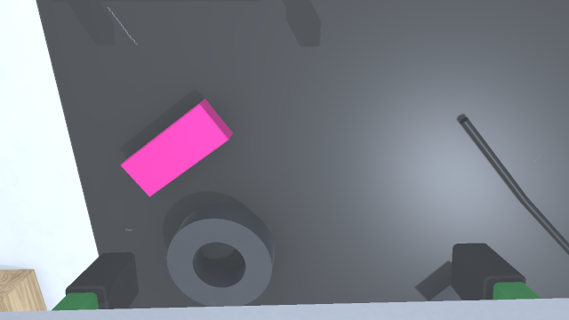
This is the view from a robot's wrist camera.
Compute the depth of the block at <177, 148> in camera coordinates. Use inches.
9.1 inches
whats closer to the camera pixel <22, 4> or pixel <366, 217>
pixel <366, 217>
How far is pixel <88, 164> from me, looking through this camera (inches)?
10.0 inches
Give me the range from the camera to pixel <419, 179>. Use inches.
9.5 inches
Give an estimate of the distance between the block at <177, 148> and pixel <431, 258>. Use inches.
6.5 inches
